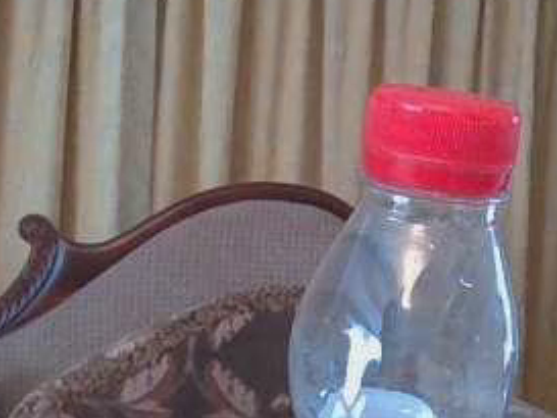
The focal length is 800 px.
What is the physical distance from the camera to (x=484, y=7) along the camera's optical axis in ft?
8.231

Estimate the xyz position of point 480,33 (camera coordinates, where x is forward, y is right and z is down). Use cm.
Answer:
(250.6, 63.6, -54.9)

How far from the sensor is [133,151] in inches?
89.23

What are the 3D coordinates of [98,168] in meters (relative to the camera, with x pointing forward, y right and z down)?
(2.231, -0.484, -0.108)

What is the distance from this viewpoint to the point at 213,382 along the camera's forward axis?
1488mm

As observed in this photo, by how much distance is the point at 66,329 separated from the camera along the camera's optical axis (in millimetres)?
1690

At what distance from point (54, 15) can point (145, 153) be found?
0.438 metres

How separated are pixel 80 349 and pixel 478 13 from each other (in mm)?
1608

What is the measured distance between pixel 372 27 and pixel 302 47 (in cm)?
22.5

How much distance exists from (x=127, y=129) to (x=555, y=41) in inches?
54.22

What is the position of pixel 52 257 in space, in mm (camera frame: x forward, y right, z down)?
(1745, -482, 107)

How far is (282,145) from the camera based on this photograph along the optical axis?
2391mm

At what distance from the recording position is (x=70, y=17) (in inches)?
88.58

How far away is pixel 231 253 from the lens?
5.706ft

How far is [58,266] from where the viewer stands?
68.80 inches

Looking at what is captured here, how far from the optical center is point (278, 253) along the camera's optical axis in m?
1.749
